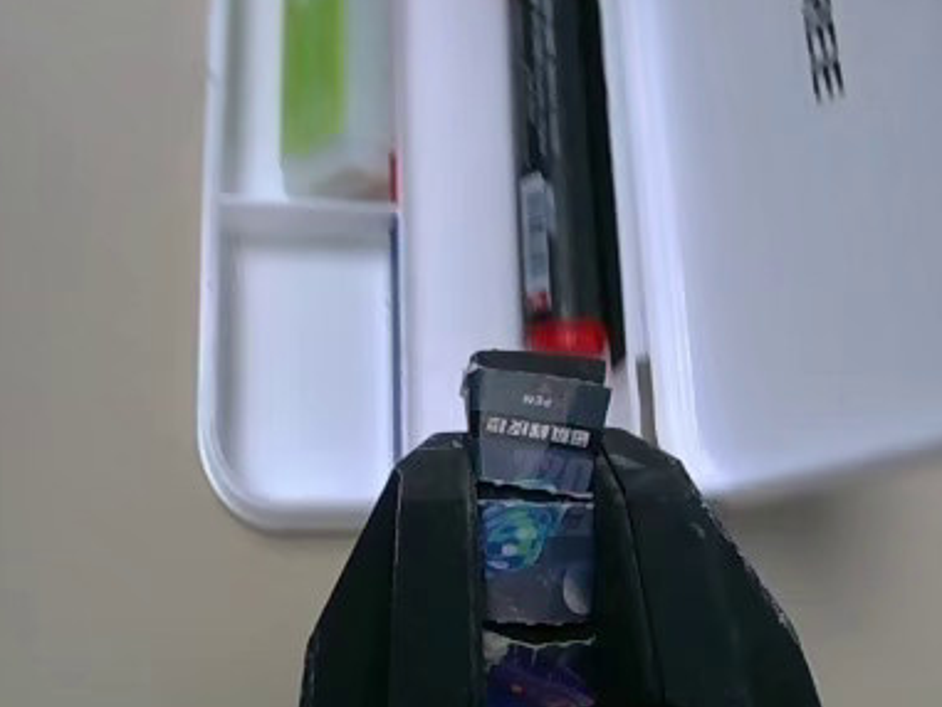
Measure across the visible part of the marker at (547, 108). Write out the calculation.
Real size: about 1.6 cm
Endpoints: (515, 111), (589, 106)
Size in pixels = sqrt((589 - 515)^2 + (111 - 106)^2) = 74 px
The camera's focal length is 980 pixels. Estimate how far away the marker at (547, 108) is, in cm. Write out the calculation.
Distance = focal length * real size / size in pixels = 980 * 1.6 / 74 = 21.2 cm
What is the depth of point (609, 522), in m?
0.104
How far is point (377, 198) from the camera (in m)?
0.206
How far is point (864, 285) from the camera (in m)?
0.161
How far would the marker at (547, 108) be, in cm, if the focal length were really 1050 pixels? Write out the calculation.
Distance = focal length * real size / size in pixels = 1050 * 1.6 / 74 = 22.7 cm
